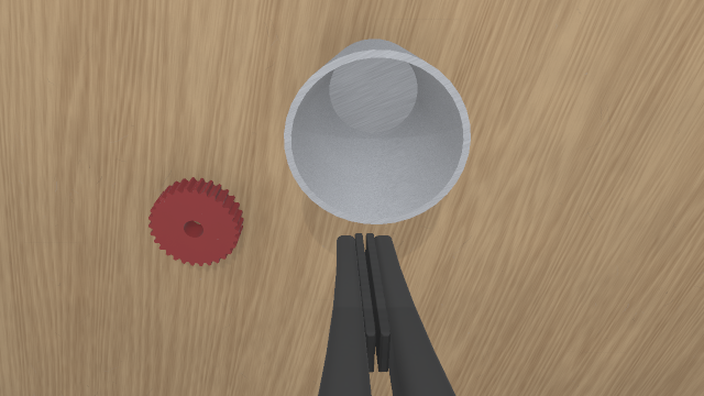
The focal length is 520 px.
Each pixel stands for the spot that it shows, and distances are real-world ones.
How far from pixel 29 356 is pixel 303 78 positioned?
297 mm

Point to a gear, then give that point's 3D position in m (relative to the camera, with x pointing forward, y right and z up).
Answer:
(189, 233), at (0.319, -0.099, -0.022)

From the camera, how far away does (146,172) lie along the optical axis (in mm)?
315

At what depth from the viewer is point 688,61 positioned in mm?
279

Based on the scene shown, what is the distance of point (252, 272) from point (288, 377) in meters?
0.098

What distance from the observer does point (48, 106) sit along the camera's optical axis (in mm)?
297

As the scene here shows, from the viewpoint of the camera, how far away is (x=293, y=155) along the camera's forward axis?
22.0cm

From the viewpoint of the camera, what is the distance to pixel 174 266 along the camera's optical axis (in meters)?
0.347

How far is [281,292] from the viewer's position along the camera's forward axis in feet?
1.165

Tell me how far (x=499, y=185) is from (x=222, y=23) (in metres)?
0.182

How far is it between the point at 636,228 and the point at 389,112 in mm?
174

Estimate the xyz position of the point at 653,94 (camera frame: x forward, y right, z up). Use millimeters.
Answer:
(287, 166, 57)

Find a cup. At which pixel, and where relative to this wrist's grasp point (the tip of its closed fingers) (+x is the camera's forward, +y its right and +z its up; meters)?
(376, 134), offset (0.160, 0.011, 0.049)

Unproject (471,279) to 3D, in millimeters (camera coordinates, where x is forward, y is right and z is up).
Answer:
(348, 79, -54)

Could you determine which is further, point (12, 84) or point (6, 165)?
point (6, 165)

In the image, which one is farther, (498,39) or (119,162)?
(119,162)

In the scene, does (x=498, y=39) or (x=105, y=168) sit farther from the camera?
(x=105, y=168)

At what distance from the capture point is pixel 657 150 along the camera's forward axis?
0.303 metres

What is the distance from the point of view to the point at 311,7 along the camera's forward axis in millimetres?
269
